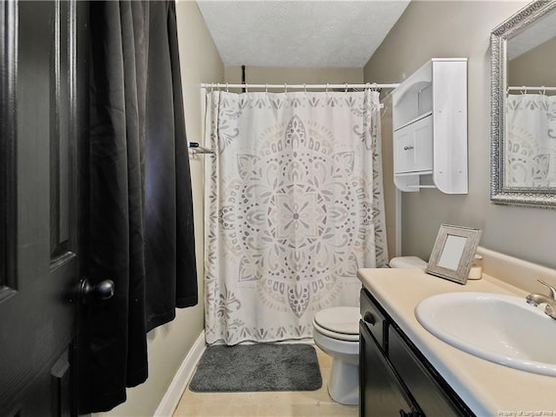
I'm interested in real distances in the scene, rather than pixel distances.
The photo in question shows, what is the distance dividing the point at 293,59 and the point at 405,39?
1.10m

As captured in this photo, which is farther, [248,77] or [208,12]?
[248,77]

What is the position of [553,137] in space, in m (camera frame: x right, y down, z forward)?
(0.87, -0.22, 0.96)

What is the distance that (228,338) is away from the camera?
7.47ft

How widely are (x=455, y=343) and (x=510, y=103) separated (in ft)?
3.15

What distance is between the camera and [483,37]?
130 cm

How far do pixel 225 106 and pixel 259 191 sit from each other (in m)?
0.64

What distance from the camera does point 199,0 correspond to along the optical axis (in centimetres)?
206

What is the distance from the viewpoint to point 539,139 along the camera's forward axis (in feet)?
3.32

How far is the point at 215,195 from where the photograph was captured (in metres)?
2.23

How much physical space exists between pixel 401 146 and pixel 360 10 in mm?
1035

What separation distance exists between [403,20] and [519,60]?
4.22ft

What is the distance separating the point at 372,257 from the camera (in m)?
2.23

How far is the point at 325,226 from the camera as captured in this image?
2246 millimetres

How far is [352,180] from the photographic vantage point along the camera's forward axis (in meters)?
2.24

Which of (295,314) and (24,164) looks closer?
(24,164)

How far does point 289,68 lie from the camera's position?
3123mm

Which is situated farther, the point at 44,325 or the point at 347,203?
the point at 347,203

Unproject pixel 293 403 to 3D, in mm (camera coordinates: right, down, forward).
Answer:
(84, 1060, 1710)

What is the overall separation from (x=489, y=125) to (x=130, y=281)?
1.44 metres

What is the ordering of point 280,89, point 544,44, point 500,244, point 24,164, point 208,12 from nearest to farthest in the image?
1. point 24,164
2. point 544,44
3. point 500,244
4. point 208,12
5. point 280,89

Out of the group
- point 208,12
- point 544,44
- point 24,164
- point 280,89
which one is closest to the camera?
point 24,164

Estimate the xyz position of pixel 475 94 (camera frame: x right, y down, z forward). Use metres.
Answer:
(0.88, -0.51, 1.37)
